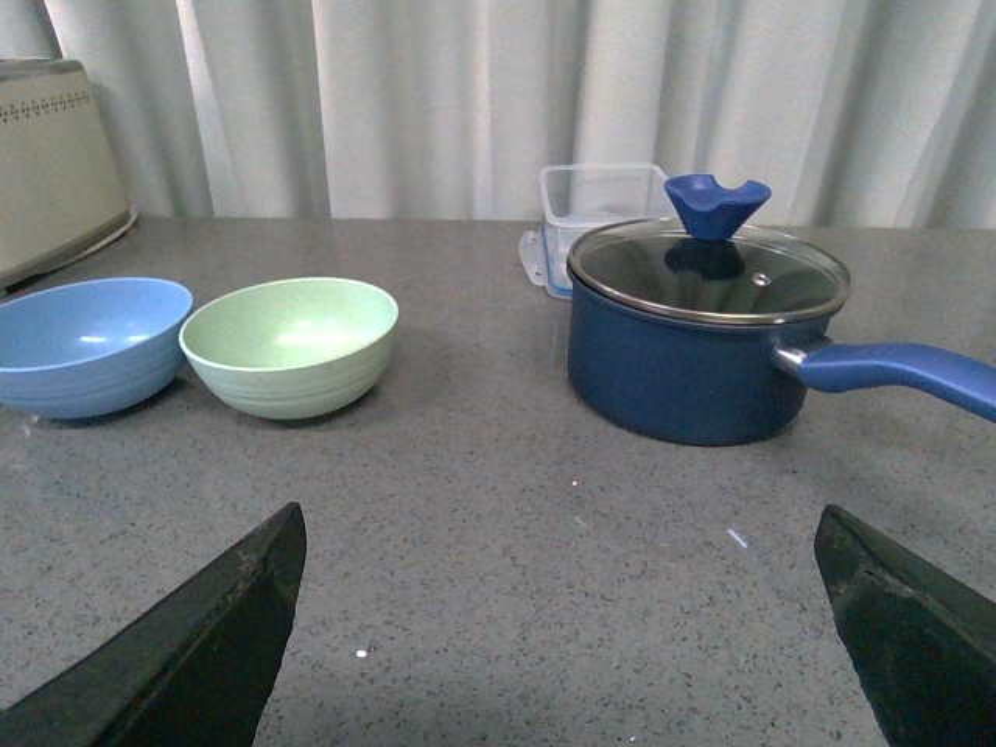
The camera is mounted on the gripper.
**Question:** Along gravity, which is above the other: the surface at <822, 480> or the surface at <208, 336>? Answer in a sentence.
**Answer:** The surface at <208, 336> is higher.

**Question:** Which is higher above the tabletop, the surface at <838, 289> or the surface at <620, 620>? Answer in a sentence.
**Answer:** The surface at <838, 289> is higher.

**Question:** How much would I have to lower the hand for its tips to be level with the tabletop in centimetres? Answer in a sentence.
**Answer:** The drop is 15.5 centimeters.

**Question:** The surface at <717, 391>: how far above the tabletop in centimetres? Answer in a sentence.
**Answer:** Its height is 4.3 centimeters.

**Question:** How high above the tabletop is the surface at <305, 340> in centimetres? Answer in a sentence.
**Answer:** It's 1.7 centimeters up.

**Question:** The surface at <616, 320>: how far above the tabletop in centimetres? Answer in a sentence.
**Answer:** It's 7.3 centimeters up.

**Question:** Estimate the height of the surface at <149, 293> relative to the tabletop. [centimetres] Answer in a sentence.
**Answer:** Its height is 4.7 centimeters.

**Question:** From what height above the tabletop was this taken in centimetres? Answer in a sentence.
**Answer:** The camera is at 22.6 centimeters.

